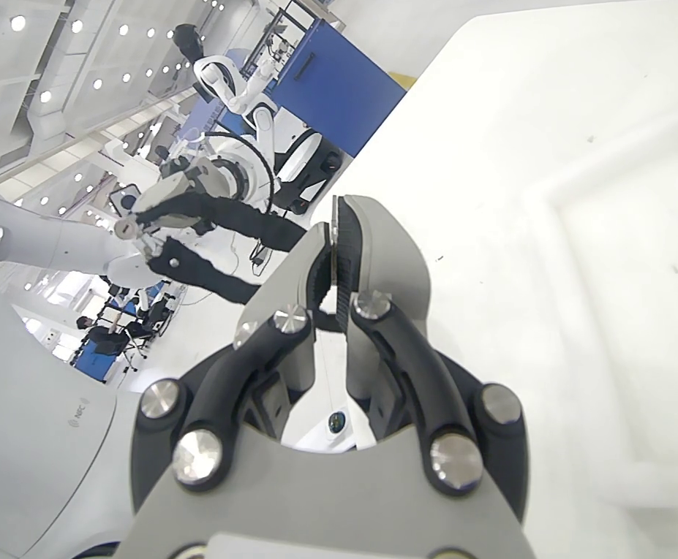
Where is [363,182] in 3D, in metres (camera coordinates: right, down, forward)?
(0.055, -0.229, 0.722)

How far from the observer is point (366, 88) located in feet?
5.743

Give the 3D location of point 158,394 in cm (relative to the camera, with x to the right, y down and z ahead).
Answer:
(-3.7, 2.2, 7.4)

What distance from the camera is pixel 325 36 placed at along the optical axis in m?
1.562

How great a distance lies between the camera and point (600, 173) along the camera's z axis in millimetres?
313

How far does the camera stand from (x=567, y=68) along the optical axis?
384mm

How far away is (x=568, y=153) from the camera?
34.7 cm

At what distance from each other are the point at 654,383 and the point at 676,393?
1.1cm

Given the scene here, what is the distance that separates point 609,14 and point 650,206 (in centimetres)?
30.1

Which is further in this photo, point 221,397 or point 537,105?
point 537,105

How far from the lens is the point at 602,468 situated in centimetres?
25.8

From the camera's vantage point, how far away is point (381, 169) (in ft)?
2.221

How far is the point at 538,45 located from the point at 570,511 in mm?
566

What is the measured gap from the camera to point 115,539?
0.422 metres

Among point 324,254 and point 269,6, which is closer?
point 324,254

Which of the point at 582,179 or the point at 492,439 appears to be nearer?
the point at 492,439

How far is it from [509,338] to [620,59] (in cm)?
34.4

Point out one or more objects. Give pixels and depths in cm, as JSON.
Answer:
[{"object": "shallow white tray", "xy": [649, 262], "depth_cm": 26.6}]
